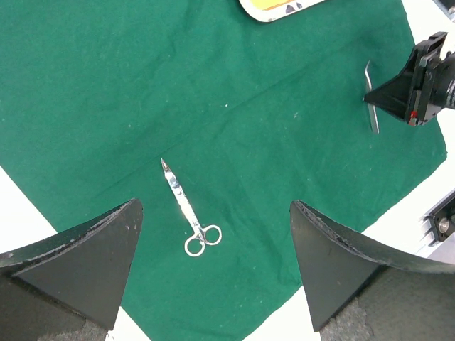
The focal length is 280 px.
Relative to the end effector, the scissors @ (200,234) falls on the left.
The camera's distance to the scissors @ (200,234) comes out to 14.5 in.
